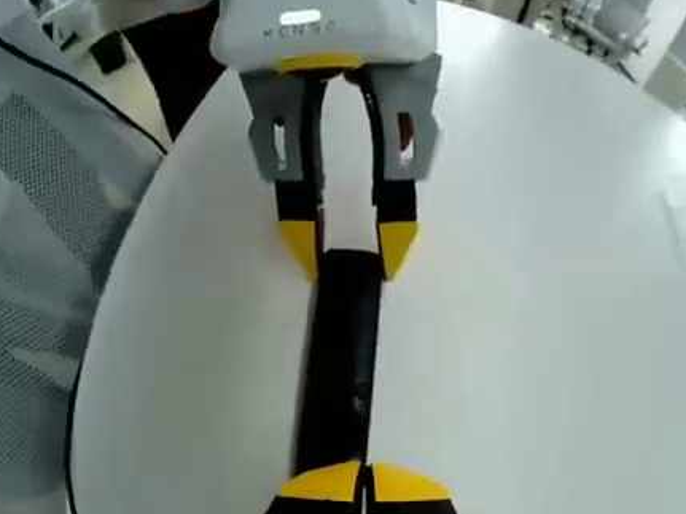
- Check whether the distance from the camera to the spot at column 397, row 495 is below 10 centimetres.
[1] Yes
[2] No
- 1
- Check whether the distance from the camera to the spot at column 228, row 452 is below 12 centimetres.
[1] Yes
[2] No
- 2
- Check whether the distance from the camera to the spot at column 215, row 150 is below 20 centimetres.
[1] No
[2] Yes
- 1
